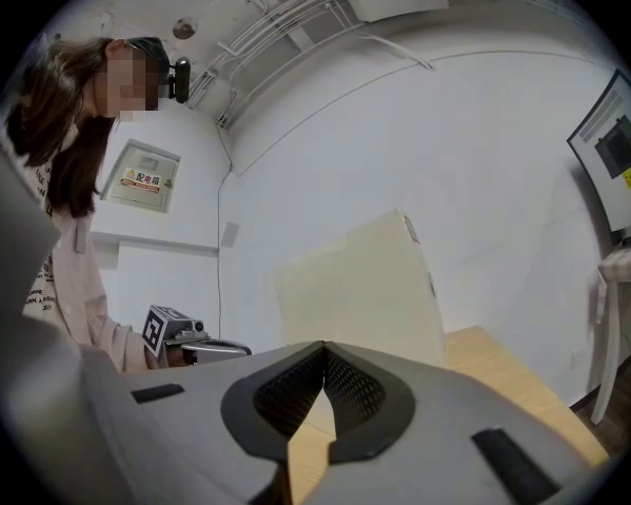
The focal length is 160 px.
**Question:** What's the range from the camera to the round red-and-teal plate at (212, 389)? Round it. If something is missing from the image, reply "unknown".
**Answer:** unknown

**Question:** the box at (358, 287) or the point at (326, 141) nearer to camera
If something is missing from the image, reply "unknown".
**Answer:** the box at (358, 287)

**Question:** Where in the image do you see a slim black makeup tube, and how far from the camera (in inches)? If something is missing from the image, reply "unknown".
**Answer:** unknown

